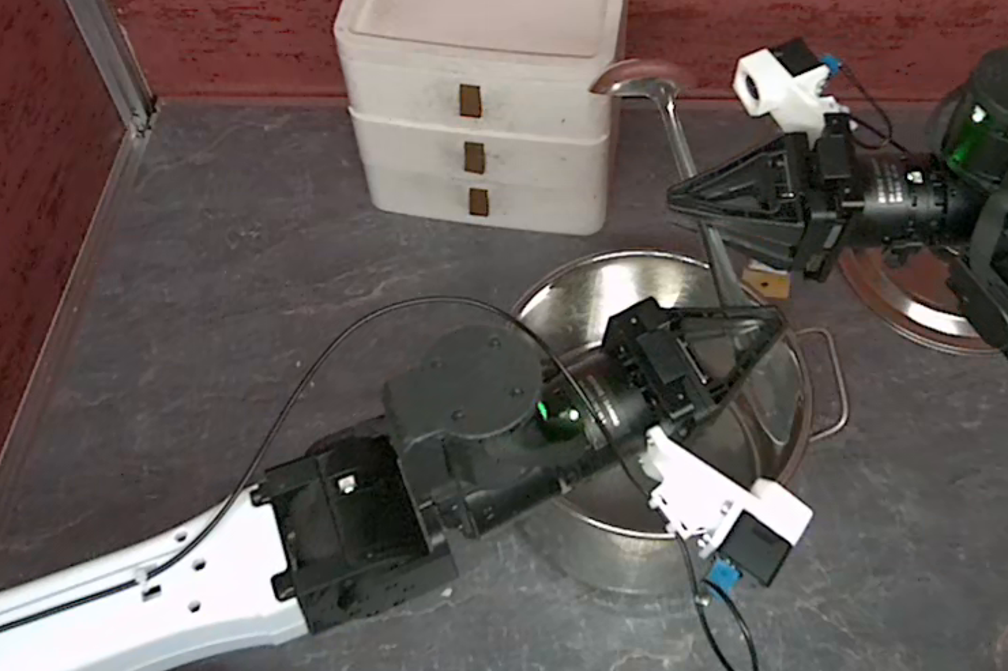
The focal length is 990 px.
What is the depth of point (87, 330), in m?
1.031
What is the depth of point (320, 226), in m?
1.112
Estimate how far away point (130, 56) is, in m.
1.201
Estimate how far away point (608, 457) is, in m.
0.502
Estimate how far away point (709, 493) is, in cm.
49.6
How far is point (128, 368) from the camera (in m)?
0.997
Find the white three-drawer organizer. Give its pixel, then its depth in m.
(476, 46), 0.936 m
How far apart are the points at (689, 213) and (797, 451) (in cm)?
29.3
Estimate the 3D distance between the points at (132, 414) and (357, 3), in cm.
46.1
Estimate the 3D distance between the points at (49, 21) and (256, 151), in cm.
26.0
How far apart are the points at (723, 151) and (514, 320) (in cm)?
73.8
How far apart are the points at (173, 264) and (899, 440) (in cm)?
78.1
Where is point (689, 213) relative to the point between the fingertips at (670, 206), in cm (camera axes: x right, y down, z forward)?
1.0, 0.4, -1.3
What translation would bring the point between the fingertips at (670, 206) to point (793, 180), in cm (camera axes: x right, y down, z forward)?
6.9, -1.5, -2.0
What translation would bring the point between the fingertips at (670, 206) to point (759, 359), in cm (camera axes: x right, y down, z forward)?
4.3, 8.3, -5.2
